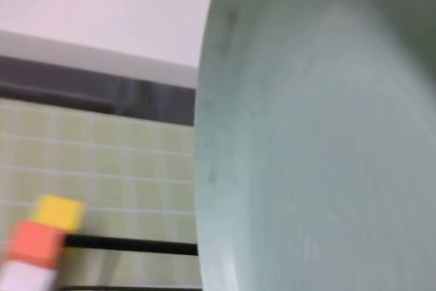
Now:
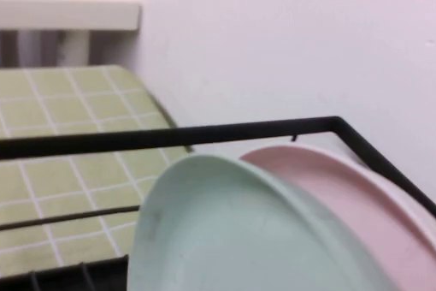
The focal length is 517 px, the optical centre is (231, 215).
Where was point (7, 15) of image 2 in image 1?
[170, 70]
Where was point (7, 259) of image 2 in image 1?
out of view
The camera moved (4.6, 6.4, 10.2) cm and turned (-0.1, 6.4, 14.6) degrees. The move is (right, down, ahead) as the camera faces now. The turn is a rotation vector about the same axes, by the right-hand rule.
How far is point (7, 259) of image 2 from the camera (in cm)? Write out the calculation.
Same point in image 1: out of view, so can't triangulate
Estimated depth ~ 33.9 cm
